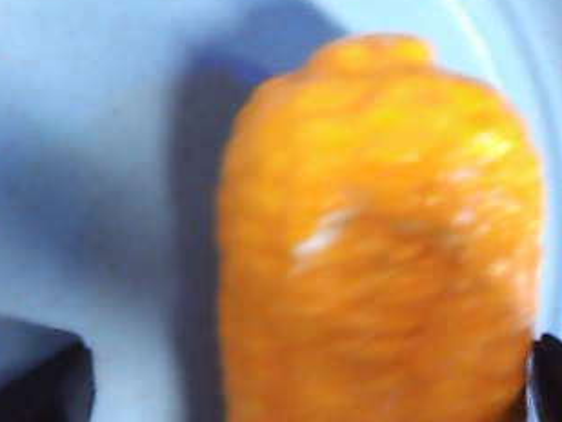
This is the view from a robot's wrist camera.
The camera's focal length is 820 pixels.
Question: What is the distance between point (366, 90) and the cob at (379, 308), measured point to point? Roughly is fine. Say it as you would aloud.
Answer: three centimetres

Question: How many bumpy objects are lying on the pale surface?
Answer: Just one.

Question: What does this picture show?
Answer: A blurry close-up shows a bumpy, shiny orange object that looks like a toy corn cob on a pale blue surface with a curved rim, with dark gripper tips at the lower edges.

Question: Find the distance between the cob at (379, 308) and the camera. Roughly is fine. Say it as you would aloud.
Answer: eleven centimetres

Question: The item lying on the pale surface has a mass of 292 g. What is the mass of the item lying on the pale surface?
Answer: 292 g

